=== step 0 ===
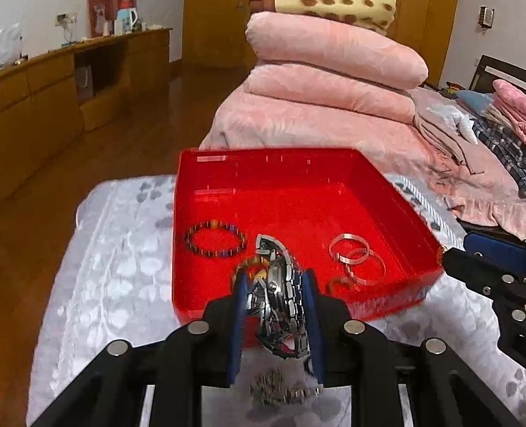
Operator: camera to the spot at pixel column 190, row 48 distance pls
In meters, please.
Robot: 3.285
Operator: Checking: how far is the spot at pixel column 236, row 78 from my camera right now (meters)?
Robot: 2.849
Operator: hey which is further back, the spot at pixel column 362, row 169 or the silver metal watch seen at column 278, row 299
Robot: spot at pixel column 362, row 169
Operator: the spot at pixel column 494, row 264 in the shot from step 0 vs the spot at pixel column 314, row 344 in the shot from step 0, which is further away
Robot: spot at pixel column 494, row 264 in the shot from step 0
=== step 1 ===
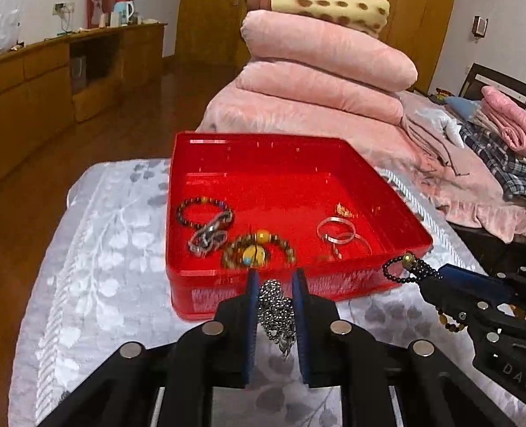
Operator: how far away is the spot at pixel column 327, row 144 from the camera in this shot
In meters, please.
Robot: 0.393
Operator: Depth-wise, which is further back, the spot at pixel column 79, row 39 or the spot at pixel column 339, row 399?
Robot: spot at pixel column 79, row 39
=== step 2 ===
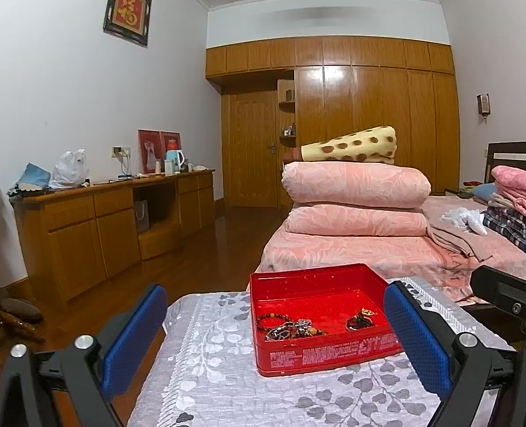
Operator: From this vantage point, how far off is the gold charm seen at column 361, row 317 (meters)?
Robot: 0.438
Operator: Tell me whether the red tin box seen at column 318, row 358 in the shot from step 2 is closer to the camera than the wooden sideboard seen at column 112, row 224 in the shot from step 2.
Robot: yes
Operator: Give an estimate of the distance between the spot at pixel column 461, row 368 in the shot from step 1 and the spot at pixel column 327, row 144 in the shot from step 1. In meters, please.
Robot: 0.352
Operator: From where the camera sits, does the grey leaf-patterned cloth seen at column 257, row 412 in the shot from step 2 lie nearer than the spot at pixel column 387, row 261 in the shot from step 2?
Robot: yes
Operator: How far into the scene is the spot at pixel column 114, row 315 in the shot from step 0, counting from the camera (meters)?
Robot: 0.214
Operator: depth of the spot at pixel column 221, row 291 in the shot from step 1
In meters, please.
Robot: 0.187
